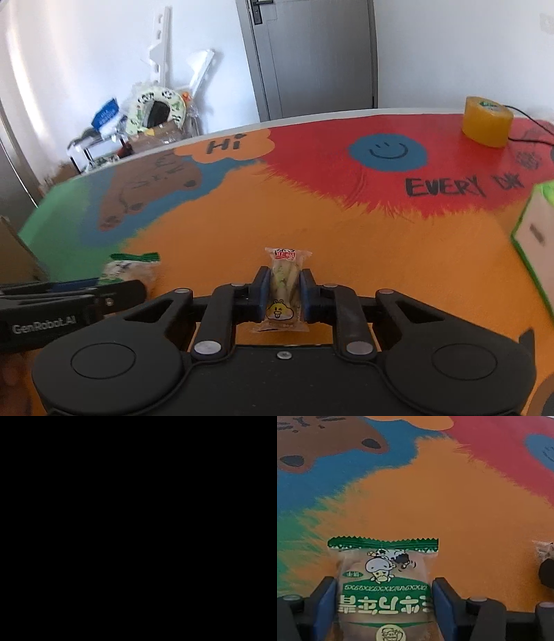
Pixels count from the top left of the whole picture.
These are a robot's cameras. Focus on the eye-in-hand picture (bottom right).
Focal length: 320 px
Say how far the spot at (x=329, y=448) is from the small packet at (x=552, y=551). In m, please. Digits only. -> 0.193
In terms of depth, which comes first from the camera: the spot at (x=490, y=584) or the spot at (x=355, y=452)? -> spot at (x=490, y=584)
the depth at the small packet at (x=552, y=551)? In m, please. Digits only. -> 0.215
